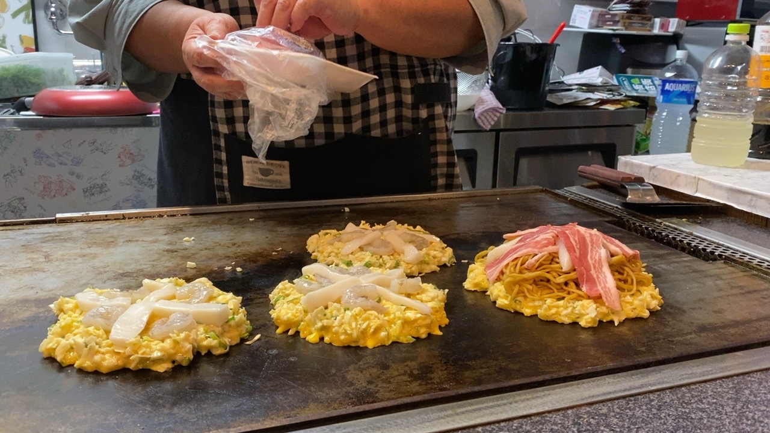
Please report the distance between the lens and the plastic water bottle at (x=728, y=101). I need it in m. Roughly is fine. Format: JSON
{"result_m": 1.5}
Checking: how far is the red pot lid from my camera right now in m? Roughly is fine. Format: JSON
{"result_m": 1.8}
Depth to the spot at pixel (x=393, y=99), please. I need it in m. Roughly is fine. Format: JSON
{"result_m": 1.3}
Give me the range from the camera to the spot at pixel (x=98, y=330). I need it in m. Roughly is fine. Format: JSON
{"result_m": 1.0}
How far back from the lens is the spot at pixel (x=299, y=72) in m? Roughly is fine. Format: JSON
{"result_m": 1.1}
